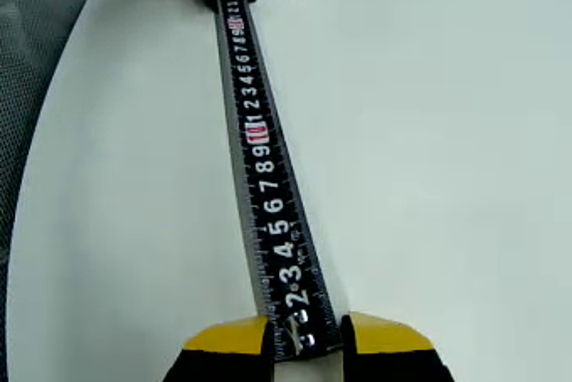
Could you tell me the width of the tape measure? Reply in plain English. Probably around 0.026 m.
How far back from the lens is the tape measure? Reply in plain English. I'd estimate 0.126 m.
